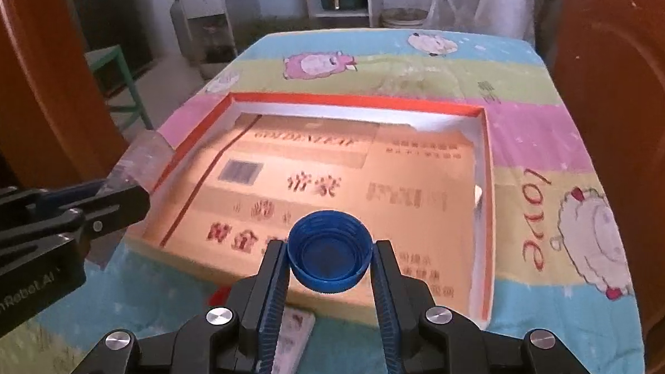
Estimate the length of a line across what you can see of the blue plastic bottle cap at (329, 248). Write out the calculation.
Physical size ≈ 3.0 cm
Edge pixels: (329, 210), (329, 292)
Size in pixels = 292 - 210 = 82 px
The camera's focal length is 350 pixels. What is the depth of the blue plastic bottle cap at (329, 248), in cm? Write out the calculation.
Distance = focal length * physical size / size in pixels = 350 * 3.0 / 82 = 12.8 cm
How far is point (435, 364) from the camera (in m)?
0.062
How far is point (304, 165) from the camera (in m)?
0.323
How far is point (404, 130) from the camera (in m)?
0.354
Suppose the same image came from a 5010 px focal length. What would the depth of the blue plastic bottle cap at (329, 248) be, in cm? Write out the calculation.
Distance = focal length * physical size / size in pixels = 5010 * 3.0 / 82 = 183.3 cm
